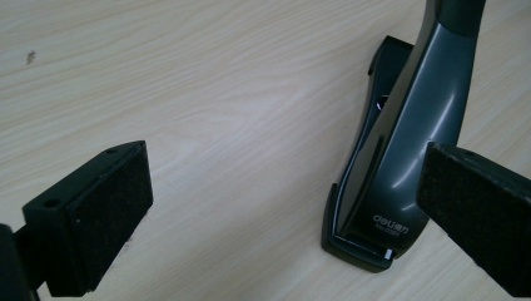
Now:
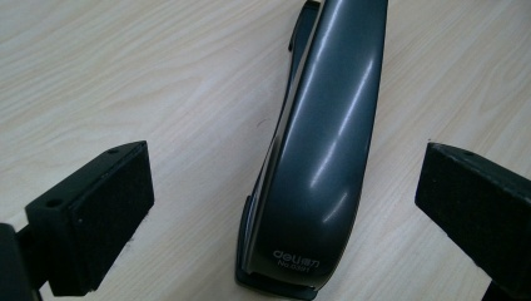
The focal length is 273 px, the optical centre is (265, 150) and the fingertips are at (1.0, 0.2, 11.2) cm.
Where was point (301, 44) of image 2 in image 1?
[383, 70]
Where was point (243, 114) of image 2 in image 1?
[330, 119]
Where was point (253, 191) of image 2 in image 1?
[341, 179]
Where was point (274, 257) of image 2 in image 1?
[373, 220]
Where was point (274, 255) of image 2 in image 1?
[374, 218]
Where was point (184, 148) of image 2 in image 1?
[283, 139]
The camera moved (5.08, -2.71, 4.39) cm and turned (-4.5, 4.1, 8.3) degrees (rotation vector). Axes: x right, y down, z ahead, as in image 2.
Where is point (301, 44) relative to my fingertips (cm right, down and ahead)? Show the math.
In image 1: (383, 70)
Lens distortion: small
Without the rotation = (383, 70) rotated by (4.5, -4.1, -8.3) degrees = (349, 34)
Disparity in x = 349 - 301 = 48 px
Pixels from centre = 349 - 265 = 84 px
Depth = (focal length * move right - pixels from centre * move ahead) / disparity = (273 * 5.08 - 84 * 4.39) / 48 = (1386.84 - 368.76) / 48 = 1018.08 / 48 = 21.2 cm
Right of the camera = (x - centre x) * depth / focal length = (301 - 265) * 21.2 / 273 = 2.8 cm
Down from the camera = (y - centre y) * depth / focal length = (44 - 150) * 21.2 / 273 = -8.2 cm
Offset = (right, down, depth) - fingertips = (2.8, -8.2, 21.2) - (1.0, 0.2, 11.2) = (1.8, -8.4, 10.0) cm
Would the fingertips close on that exact spot? no
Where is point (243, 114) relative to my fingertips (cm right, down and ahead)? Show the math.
In image 1: (330, 119)
Lens distortion: small
Without the rotation = (330, 119) rotated by (4.5, -4.1, -8.3) degrees = (304, 90)
Disparity in x = 304 - 243 = 61 px
Pixels from centre = 304 - 265 = 39 px
Depth = (focal length * move right - pixels from centre * move ahead) / disparity = (273 * 5.08 - 39 * 4.39) / 61 = (1386.84 - 171.21) / 61 = 1215.63 / 61 = 19.9 cm
Right of the camera = (x - centre x) * depth / focal length = (243 - 265) * 19.9 / 273 = -1.6 cm
Down from the camera = (y - centre y) * depth / focal length = (114 - 150) * 19.9 / 273 = -2.6 cm
Offset = (right, down, depth) - fingertips = (-1.6, -2.6, 19.9) - (1.0, 0.2, 11.2) = (-2.6, -2.8, 8.7) cm
Would the fingertips close on that exact spot? no
